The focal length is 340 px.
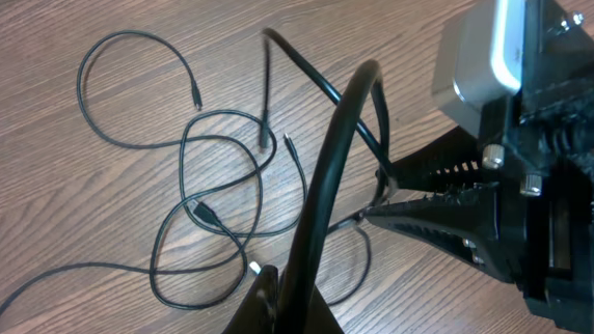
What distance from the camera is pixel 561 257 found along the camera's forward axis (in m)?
0.127

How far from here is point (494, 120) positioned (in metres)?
0.104

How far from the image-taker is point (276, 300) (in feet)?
0.244

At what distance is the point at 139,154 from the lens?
416mm

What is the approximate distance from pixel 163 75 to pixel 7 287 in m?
0.307

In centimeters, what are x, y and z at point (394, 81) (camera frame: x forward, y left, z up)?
(47.8, -13.7, 12.1)

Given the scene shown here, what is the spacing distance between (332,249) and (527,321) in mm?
277

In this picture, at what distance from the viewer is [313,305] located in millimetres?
70

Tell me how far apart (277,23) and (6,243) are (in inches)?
17.04

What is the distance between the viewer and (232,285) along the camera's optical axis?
407 millimetres

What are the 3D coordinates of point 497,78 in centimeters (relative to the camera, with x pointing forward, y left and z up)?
(9.7, -5.8, 2.6)

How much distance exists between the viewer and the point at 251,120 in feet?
1.450

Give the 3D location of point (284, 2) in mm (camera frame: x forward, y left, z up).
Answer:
(475, 19, 234)

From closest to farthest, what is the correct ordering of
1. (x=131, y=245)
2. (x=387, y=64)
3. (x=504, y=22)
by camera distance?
(x=504, y=22) → (x=131, y=245) → (x=387, y=64)

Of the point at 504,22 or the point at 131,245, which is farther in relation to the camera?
the point at 131,245

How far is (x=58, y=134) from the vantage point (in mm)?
407

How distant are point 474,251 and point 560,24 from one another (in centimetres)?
11.3

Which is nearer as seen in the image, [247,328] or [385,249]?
[247,328]

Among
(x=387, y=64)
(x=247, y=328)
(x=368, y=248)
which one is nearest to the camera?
(x=247, y=328)

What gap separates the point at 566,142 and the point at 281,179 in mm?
348

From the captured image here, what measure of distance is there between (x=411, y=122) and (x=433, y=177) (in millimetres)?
289

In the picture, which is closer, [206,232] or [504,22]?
[504,22]

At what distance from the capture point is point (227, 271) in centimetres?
40.9
